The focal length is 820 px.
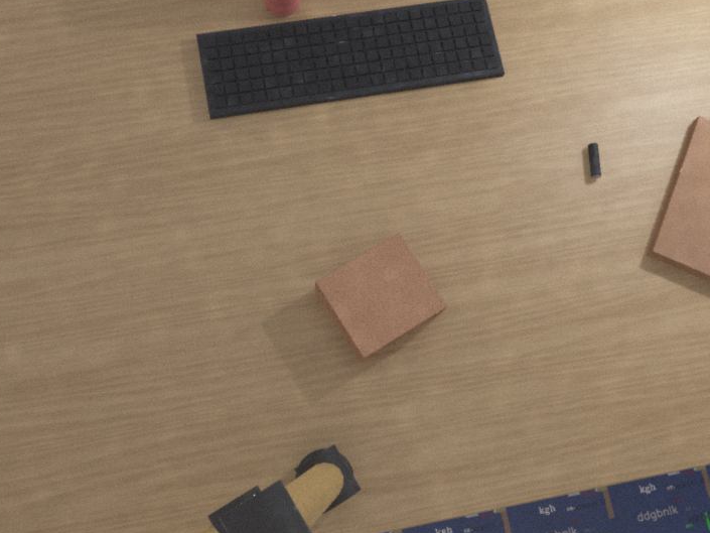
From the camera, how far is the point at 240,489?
104.3 cm

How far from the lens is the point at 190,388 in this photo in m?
1.068

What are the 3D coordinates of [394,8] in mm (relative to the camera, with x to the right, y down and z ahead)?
(58, -381, 1212)

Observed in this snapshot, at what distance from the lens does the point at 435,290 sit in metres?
1.082

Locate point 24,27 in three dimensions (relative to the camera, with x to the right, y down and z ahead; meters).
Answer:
(-0.477, -0.345, 1.173)

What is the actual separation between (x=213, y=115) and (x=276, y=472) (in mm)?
498

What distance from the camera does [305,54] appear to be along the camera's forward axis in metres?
1.179

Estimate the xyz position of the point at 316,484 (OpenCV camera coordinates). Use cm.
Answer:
(-3.7, 21.1, 79.0)

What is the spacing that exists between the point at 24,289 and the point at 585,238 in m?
0.775

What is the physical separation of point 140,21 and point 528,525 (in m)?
1.289

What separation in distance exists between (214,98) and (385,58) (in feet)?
0.833

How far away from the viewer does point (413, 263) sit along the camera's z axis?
108.8 cm

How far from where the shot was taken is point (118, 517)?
1022mm

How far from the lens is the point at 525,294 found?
1.136m

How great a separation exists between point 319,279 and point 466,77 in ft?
1.246

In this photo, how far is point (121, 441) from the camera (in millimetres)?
1045

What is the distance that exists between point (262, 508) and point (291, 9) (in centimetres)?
80.5

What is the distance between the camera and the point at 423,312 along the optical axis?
1.073 m
